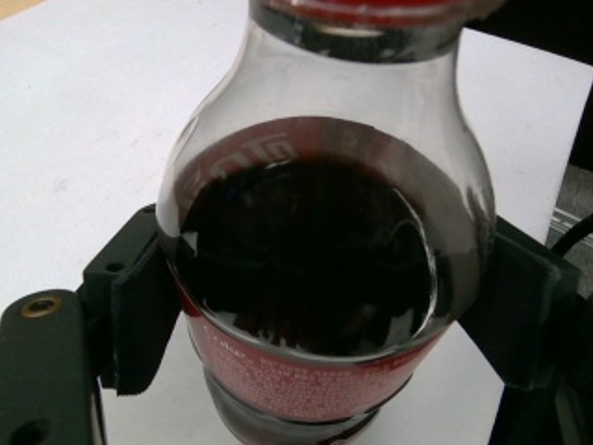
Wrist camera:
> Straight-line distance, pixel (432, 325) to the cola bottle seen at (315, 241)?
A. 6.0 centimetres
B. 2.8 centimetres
B. 2.8 centimetres
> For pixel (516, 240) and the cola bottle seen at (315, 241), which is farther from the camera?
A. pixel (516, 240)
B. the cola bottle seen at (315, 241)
A. pixel (516, 240)
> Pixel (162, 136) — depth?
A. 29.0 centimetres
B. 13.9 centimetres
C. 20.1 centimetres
A. 29.0 centimetres
